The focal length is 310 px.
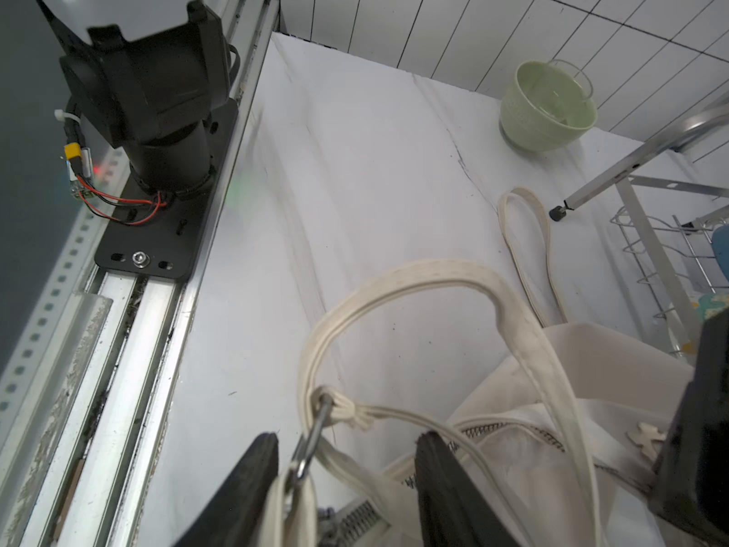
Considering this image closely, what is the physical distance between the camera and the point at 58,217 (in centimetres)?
23.8

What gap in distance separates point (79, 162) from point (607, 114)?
752mm

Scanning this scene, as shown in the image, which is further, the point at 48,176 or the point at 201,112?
the point at 48,176

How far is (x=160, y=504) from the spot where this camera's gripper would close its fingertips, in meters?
0.18

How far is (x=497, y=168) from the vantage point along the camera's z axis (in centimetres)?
40.3

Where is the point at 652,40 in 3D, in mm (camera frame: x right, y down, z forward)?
(409, -309, 461)

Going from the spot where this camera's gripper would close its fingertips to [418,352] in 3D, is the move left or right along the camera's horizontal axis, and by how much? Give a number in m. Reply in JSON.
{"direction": "right", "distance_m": 0.053}

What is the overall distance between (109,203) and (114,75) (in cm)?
12.6

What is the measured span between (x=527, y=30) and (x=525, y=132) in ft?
0.55

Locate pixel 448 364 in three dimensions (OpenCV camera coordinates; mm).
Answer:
(75, 77, 283)

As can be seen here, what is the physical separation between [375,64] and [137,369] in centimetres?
42.9

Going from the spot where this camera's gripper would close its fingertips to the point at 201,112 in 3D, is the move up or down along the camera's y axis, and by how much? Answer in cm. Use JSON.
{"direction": "up", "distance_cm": 15.0}

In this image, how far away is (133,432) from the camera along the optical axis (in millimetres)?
206

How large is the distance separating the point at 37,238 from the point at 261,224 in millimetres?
173

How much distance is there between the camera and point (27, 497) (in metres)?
0.18

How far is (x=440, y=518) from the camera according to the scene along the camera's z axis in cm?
7.4

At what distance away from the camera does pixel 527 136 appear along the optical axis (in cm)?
39.8

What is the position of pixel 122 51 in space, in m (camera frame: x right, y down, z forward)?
(-0.125, -0.106, 0.150)

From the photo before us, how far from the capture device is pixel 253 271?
0.873 feet

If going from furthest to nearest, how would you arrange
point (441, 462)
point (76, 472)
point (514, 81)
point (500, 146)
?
point (500, 146) → point (514, 81) → point (76, 472) → point (441, 462)

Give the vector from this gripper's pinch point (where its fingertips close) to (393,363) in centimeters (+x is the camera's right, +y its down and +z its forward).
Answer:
(2.9, 2.3, 17.5)

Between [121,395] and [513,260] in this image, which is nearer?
[121,395]

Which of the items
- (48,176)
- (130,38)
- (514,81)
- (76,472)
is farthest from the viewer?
(514,81)

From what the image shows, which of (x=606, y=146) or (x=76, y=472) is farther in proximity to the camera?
(x=606, y=146)

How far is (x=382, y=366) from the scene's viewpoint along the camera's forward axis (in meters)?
0.27

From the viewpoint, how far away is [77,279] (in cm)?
22.6

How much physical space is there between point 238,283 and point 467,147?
324 millimetres
